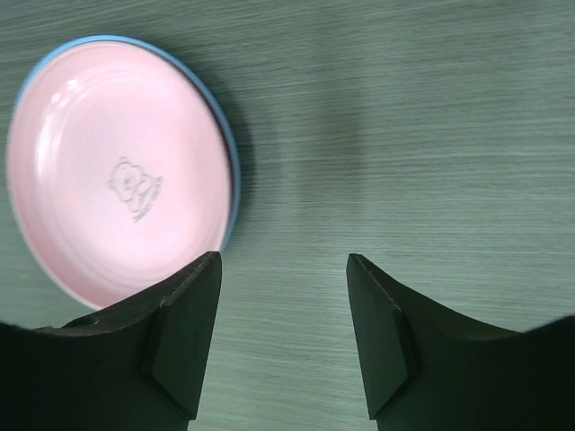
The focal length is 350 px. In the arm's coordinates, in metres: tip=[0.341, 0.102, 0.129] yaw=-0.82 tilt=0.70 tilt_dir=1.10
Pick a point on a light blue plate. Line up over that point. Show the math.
Light blue plate: at (234, 170)
Where the gripper would land: (328, 207)
Error right in the image ≈ -0.058 m
Error up in the image ≈ 0.027 m
Image right, in the arm's axes = (cos(yaw), sin(yaw)) = (cos(-0.82), sin(-0.82)) = (0.682, -0.731)
Image up, in the arm's axes = (-sin(yaw), cos(yaw)) = (0.731, 0.682)
Move = error right × image right + error up × image up = -0.058 × (0.682, -0.731) + 0.027 × (0.731, 0.682) = (-0.020, 0.061) m
New position = tip + move = (0.341, 0.102) + (-0.020, 0.061) = (0.321, 0.163) m
Distance to move = √((-0.020)² + 0.061²) = 0.064 m
Lined up before the move (within 0.02 m)? 0.064 ≥ 0.02, so no
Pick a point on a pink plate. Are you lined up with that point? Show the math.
Pink plate: at (117, 171)
Where the gripper would land: (328, 207)
Error right in the image ≈ -0.165 m
Error up in the image ≈ 0.023 m
Image right, in the arm's axes = (cos(yaw), sin(yaw)) = (cos(-0.82), sin(-0.82)) = (0.682, -0.731)
Image up, in the arm's axes = (-sin(yaw), cos(yaw)) = (0.731, 0.682)
Move = error right × image right + error up × image up = -0.165 × (0.682, -0.731) + 0.023 × (0.731, 0.682) = (-0.096, 0.136) m
New position = tip + move = (0.341, 0.102) + (-0.096, 0.136) = (0.245, 0.238) m
Distance to move = √((-0.096)² + 0.136²) = 0.166 m
Lined up (within 0.02 m)? 0.166 ≥ 0.02, so no
